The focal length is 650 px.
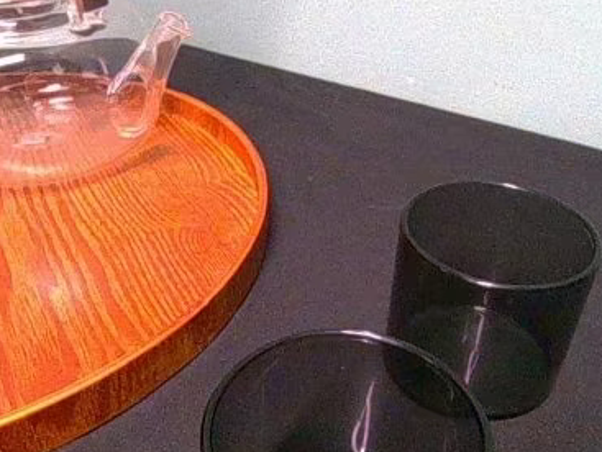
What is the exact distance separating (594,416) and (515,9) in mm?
277

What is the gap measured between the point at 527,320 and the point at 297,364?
0.237ft

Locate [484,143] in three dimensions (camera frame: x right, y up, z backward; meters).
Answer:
(0.115, 0.051, -0.406)

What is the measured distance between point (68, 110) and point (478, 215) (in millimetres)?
204

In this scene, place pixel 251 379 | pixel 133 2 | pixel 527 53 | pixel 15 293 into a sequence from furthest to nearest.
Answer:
1. pixel 133 2
2. pixel 527 53
3. pixel 15 293
4. pixel 251 379

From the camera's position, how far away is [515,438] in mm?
209

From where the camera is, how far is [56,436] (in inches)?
7.99

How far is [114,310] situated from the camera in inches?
10.27

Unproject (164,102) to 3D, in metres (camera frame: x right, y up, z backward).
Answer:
(-0.087, 0.079, -0.426)

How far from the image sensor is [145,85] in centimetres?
33.1

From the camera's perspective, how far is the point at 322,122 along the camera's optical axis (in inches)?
17.02

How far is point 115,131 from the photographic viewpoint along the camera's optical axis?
33.7 centimetres

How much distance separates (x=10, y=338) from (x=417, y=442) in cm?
16.1

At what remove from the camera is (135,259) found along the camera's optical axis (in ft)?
0.956

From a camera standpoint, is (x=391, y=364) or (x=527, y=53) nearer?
(x=391, y=364)

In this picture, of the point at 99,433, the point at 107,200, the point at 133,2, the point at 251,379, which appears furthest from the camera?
the point at 133,2

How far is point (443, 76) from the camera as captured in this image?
0.454 m

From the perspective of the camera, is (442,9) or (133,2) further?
(133,2)

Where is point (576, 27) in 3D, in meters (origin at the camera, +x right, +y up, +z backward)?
(0.164, 0.118, -0.390)

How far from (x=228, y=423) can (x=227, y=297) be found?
92mm

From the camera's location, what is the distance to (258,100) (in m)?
0.463

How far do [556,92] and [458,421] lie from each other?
306 millimetres

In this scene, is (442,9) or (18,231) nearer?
(18,231)
